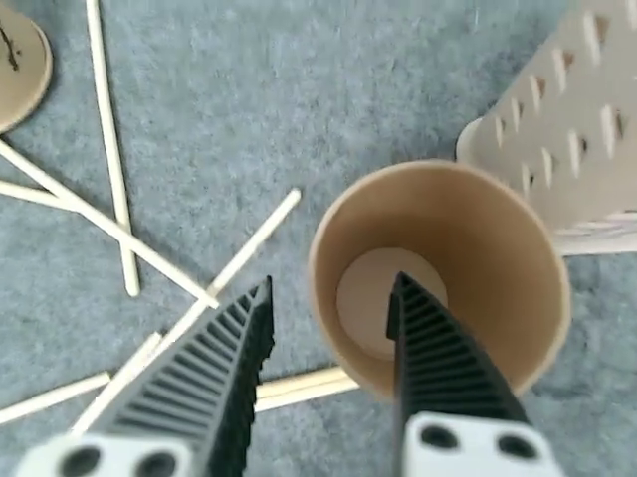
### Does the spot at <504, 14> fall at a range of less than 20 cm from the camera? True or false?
False

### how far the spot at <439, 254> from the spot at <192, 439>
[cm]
14.3 cm

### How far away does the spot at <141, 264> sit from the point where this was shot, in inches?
8.5 in

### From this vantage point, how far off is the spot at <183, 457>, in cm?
7.1 cm

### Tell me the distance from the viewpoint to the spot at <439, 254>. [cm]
19.8 cm

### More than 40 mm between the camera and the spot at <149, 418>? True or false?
True

